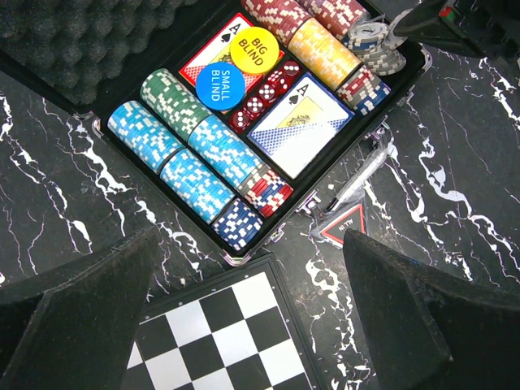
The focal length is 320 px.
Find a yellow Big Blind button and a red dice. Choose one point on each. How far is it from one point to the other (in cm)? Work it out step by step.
Yellow Big Blind button: at (255, 49), depth ~ 32.4 cm
Red dice: at (255, 106), depth ~ 32.6 cm
Difference across the image ~ 5.8 cm
Depth difference = 32.6 - 32.4 = 0.2 cm
Straight-line distance = sqrt(difference across the image**2 + depth difference**2) = sqrt(5.8**2 + 0.2**2) = 5.8 cm
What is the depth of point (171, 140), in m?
0.305
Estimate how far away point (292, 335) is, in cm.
31.6
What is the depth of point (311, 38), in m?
0.313
